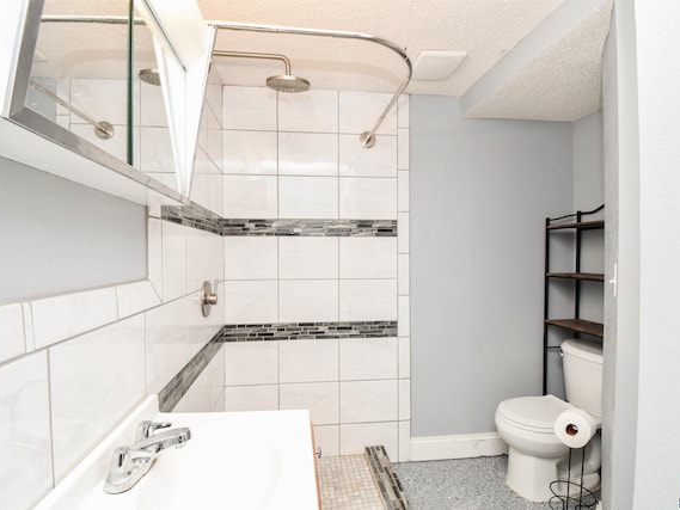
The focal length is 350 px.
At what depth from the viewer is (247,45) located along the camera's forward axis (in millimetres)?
1648

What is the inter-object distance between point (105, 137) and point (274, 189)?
4.81 feet

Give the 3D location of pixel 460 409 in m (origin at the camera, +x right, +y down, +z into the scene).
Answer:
(0.76, 0.97, 2.22)

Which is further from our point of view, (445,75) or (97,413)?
(445,75)

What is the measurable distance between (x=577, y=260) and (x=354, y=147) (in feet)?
5.08

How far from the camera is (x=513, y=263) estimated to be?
2.27 meters

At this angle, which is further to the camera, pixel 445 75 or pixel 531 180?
pixel 531 180

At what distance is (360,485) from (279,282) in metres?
1.17

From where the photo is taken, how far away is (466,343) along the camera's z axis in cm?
223

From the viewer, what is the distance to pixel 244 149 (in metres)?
2.04

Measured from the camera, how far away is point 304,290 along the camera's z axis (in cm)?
210

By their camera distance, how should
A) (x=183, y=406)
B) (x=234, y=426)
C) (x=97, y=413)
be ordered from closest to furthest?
(x=97, y=413), (x=234, y=426), (x=183, y=406)

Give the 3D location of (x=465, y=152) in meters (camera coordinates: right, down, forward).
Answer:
(0.79, -0.65, 2.24)

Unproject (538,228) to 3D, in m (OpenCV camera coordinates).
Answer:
(1.28, -0.17, 2.29)

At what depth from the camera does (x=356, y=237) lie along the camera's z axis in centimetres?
213

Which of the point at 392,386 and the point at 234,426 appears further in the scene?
the point at 392,386

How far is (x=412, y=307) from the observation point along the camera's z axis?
85.8 inches

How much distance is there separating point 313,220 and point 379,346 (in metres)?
0.87

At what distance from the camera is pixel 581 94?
6.32ft

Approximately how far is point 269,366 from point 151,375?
3.62 feet

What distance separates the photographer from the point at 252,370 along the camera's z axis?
2057mm

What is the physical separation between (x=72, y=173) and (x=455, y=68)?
1.85 meters

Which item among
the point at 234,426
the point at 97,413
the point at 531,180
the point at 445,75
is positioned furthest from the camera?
the point at 531,180
